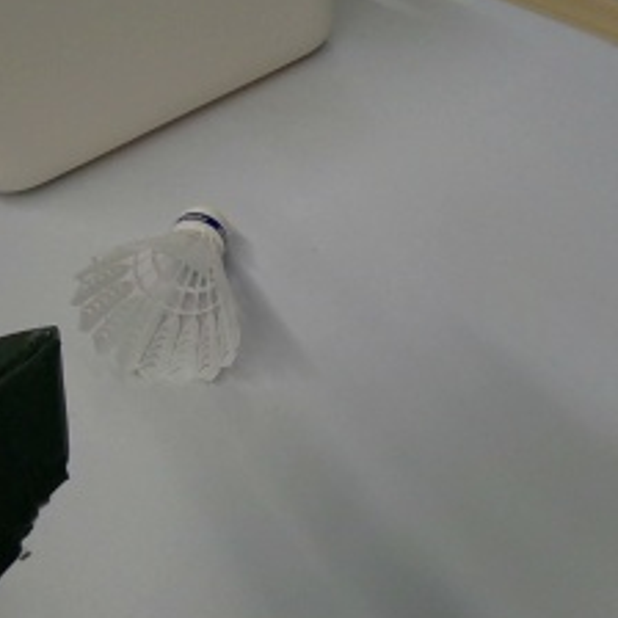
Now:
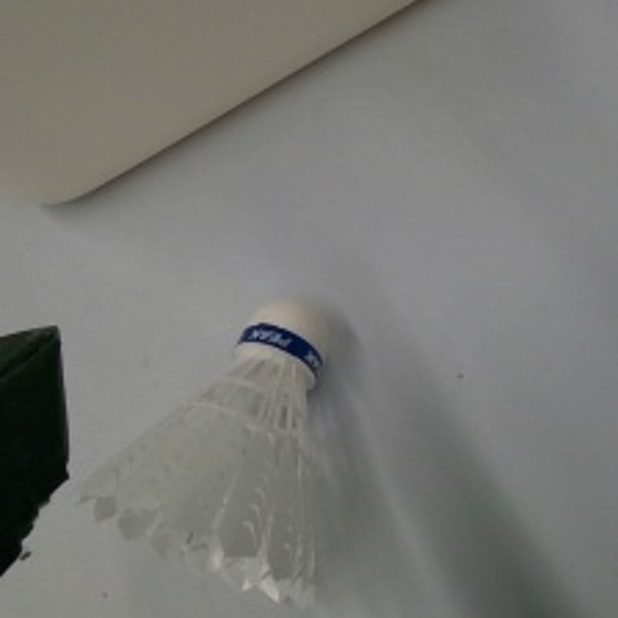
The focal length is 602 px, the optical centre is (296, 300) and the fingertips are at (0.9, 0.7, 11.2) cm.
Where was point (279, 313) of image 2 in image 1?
[202, 209]
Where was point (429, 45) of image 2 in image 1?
[283, 97]
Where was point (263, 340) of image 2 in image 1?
[191, 220]
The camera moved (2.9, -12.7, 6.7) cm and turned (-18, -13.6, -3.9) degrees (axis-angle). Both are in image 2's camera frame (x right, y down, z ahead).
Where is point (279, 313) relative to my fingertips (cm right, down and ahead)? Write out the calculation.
Same point in image 1: (202, 209)
Lens distortion: small
With the camera's turn undone = (202, 209) rotated by (18, 13.6, 3.9) degrees = (359, -2)
Disparity in y = -2 - 313 = -315 px
Pixels from centre = -2 - 300 = -302 px
Depth = (focal length · move down - pixels from centre · move ahead) / disparity = (602 · (-12.7) - (-302) · 6.7) / (-315) = (-7645.4 - (-2023.4)) / (-315) = -5622 / (-315) = 17.8 cm
Right of the camera = (x - centre x) · depth / focal length = (279 - 296) · 17.8 / 602 = -0.5 cm
Down from the camera = (y - centre y) · depth / focal length = (313 - 300) · 17.8 / 602 = 0.4 cm
From the fingertips = (right, down, depth) - fingertips = (-0.5, 0.4, 17.8) - (0.9, 0.7, 11.2) = (-1.4, -0.3, 6.6) cm
Between the fingers? no
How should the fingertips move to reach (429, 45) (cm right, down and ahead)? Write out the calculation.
Same point in image 1: (283, 97)
Lens distortion: small
With the camera's turn undone = (283, 97) rotated by (18, 13.6, 3.9) degrees = (465, -154)
Disparity in y = -154 - 45 = -199 px
Pixels from centre = -154 - 300 = -454 px
Depth = (focal length · move down - pixels from centre · move ahead) / disparity = (602 · (-12.7) - (-454) · 6.7) / (-199) = (-7645.4 - (-3041.8)) / (-199) = -4603.6 / (-199) = 23.1 cm
Right of the camera = (x - centre x) · depth / focal length = (429 - 296) · 23.1 / 602 = 5.1 cm
Down from the camera = (y - centre y) · depth / focal length = (45 - 300) · 23.1 / 602 = -9.8 cm
From the fingertips = (right, down, depth) - fingertips = (5.1, -9.8, 23.1) - (0.9, 0.7, 11.2) = (4.2, -10.5, 11.9) cm
Between the fingers? no
